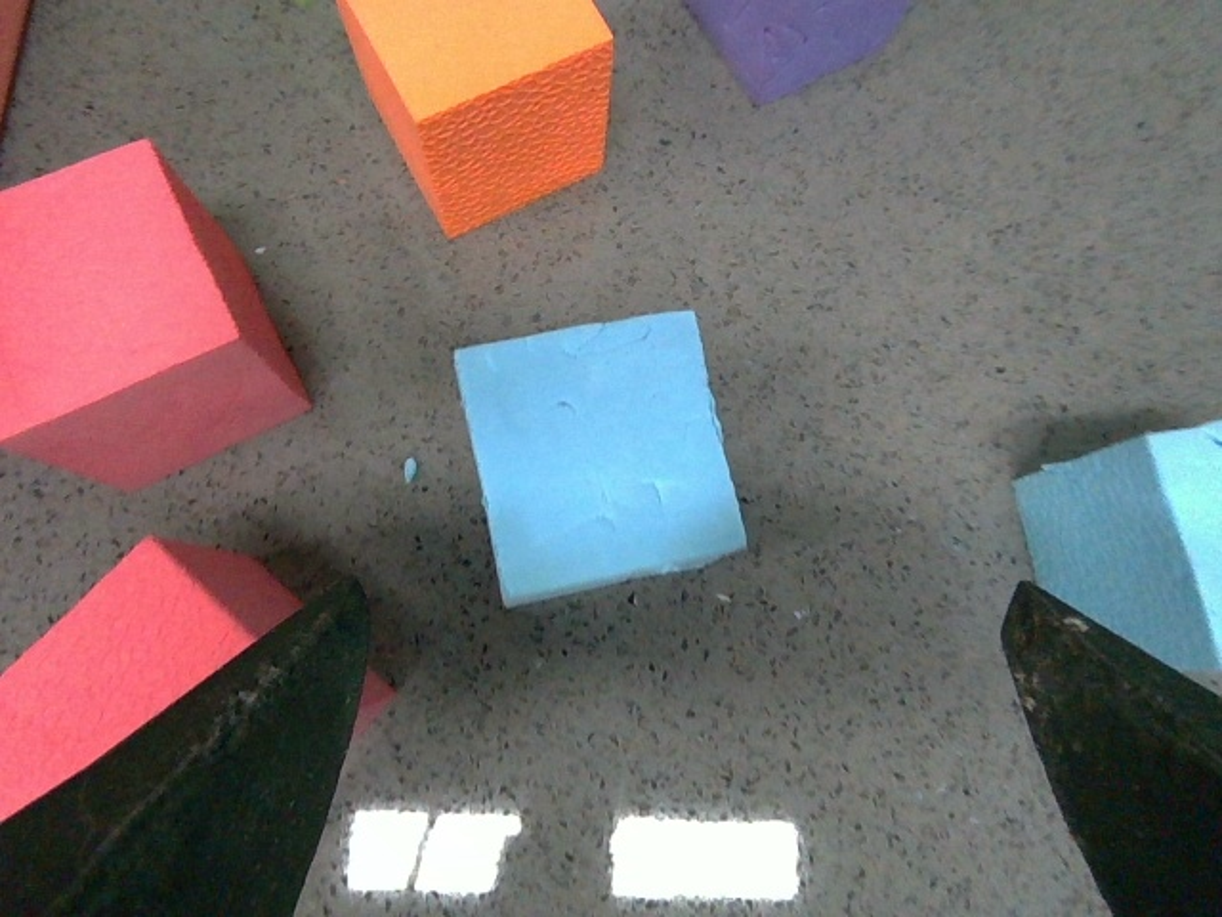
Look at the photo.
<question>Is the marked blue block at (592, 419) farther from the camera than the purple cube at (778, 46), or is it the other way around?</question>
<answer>It would be the purple cube.</answer>
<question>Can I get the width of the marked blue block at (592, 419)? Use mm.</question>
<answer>Maybe 58 mm.</answer>
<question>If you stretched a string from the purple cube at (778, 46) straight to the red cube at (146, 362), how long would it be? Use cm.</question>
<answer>Best guess: 21.4 cm.</answer>
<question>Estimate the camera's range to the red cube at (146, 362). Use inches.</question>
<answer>The depth is 6.8 in.</answer>
